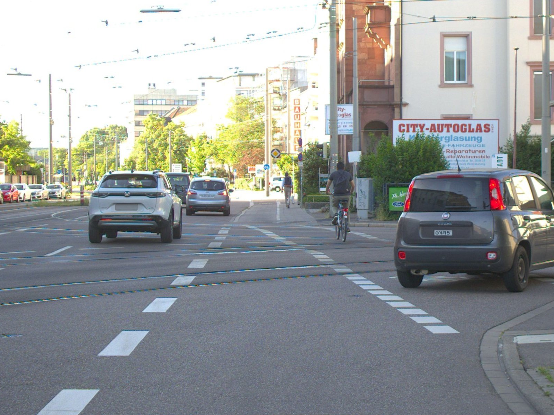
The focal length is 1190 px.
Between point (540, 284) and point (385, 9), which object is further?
point (385, 9)

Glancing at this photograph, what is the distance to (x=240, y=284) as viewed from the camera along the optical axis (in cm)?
1613

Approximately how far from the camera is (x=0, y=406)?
7.57m

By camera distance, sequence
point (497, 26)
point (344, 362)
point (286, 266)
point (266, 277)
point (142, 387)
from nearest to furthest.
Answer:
point (142, 387)
point (344, 362)
point (266, 277)
point (286, 266)
point (497, 26)

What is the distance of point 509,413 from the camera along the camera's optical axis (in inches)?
291

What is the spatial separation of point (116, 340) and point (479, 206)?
537 centimetres

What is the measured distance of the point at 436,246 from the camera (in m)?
14.1

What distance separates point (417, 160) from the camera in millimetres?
38637

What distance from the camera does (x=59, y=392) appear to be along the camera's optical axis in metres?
8.10

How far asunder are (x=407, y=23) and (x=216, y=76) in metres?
26.4

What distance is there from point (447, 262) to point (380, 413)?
6.76 meters

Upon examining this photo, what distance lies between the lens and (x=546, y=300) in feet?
44.9

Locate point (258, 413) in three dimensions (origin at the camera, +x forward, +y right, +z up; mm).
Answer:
(7448, -116, -1285)

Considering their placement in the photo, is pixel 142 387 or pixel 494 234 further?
pixel 494 234

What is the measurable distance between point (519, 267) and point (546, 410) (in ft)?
22.3

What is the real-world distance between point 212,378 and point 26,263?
12595mm

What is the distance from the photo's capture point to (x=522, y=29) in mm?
54687

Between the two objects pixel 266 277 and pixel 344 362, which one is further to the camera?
pixel 266 277

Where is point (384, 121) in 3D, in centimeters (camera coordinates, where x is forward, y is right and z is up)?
(6086, 553, 438)

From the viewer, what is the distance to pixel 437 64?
5527 centimetres

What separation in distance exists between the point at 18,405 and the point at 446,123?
41.8m

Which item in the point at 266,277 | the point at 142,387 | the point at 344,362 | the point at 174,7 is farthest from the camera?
the point at 174,7

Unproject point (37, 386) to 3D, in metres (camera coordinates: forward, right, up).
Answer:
(8.32, -1.67, -1.25)
